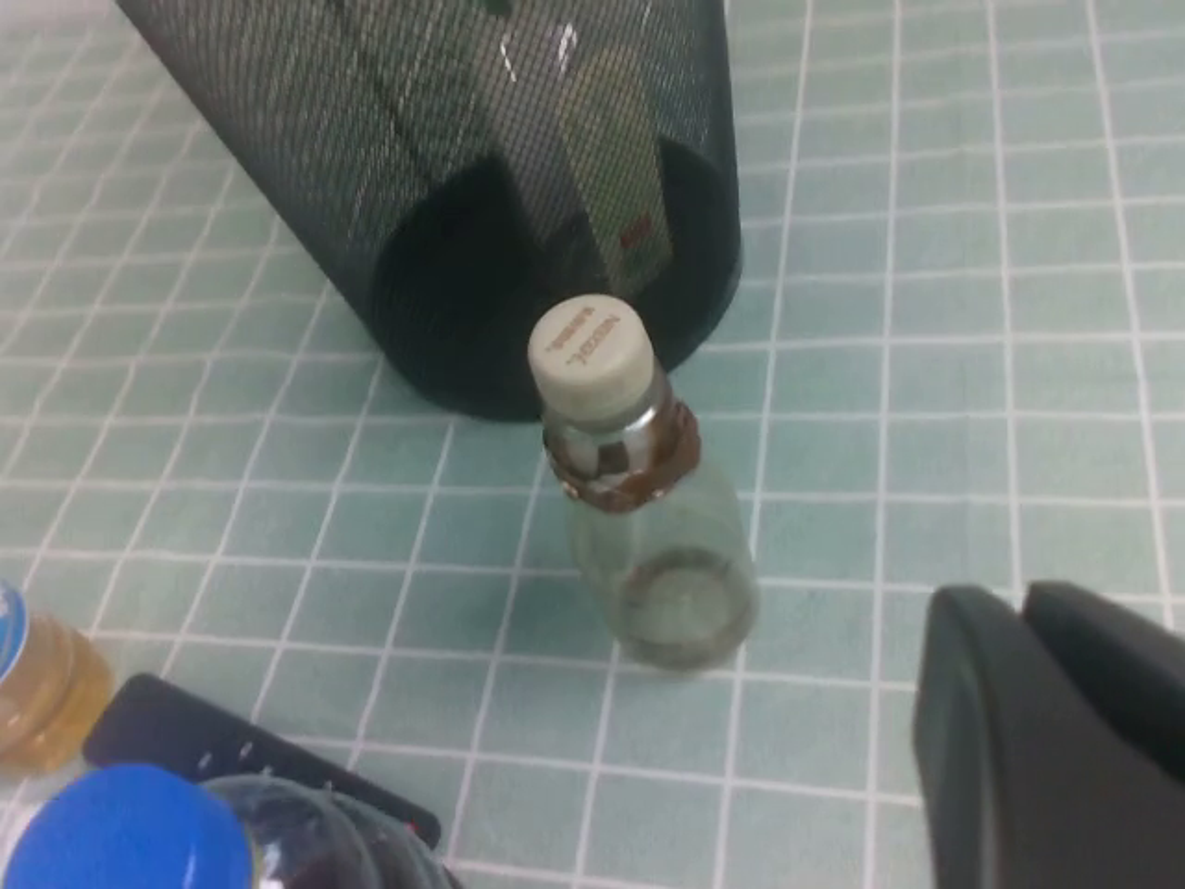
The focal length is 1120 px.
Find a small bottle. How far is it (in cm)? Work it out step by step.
Location: (639, 519)
Endpoints: (568, 501), (710, 464)
Apparent size = √((710 − 568)² + (501 − 464)²) = 147 px
True size ≈ 4.5 cm
Distance = focal length × true size ÷ apparent size = 1120 × 4.5 ÷ 147 = 34.3 cm
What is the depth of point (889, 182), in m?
0.54
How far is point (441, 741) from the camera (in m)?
0.43
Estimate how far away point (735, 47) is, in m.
0.64
